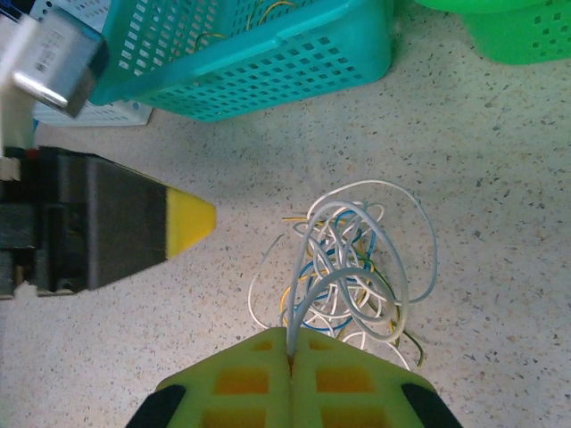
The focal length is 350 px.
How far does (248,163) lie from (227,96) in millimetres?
60

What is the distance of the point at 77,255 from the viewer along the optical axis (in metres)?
0.154

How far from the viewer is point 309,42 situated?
20.4 cm

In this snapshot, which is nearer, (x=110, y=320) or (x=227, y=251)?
(x=227, y=251)

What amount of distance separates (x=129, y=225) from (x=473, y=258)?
183mm

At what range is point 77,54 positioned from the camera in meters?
0.162

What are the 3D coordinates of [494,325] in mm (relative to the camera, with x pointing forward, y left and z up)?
(184, -111, -57)

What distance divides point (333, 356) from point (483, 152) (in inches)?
7.45

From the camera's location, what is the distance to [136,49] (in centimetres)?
31.5

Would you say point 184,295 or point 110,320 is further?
point 110,320

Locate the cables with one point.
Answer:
(352, 259)

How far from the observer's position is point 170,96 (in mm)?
280

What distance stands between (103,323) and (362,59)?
0.344 m

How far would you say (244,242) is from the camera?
0.950 feet

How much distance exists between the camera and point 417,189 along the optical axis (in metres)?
0.227

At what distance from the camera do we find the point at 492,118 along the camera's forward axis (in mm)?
215

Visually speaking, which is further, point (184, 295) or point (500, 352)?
point (184, 295)

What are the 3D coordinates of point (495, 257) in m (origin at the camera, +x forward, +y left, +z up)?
(0.193, -0.116, -0.022)
